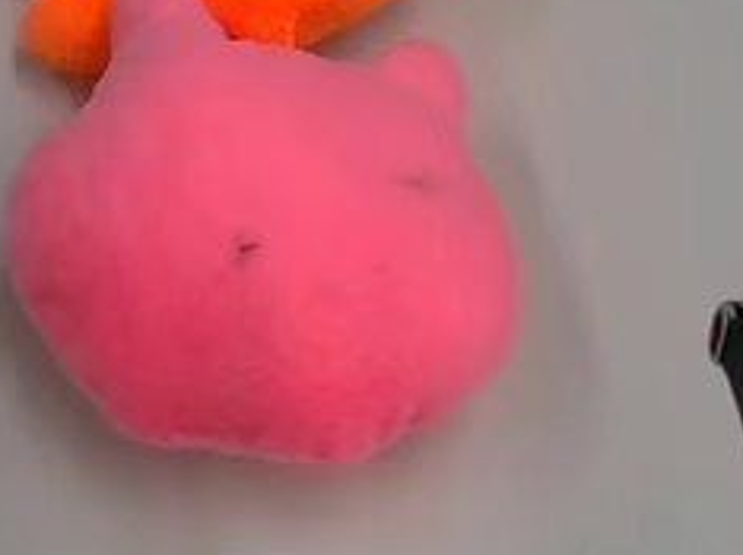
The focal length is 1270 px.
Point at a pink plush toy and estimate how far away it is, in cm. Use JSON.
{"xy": [265, 258], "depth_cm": 19.0}
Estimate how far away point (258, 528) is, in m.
0.22
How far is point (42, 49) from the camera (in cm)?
26.4
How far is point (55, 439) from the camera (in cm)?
22.5
